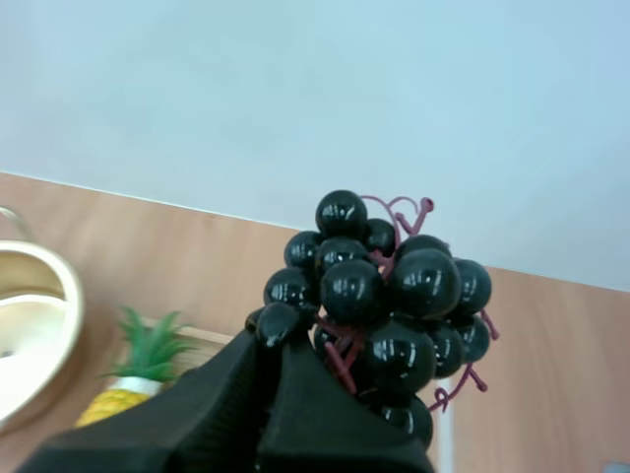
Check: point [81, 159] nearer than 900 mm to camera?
Yes
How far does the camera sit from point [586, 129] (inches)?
Approx. 11.2 in
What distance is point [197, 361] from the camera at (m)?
Approx. 0.347 m
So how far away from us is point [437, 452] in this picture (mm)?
Approx. 331 mm
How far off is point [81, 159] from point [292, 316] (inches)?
Approx. 16.1 in
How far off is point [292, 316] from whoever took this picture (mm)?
Approx. 112 mm
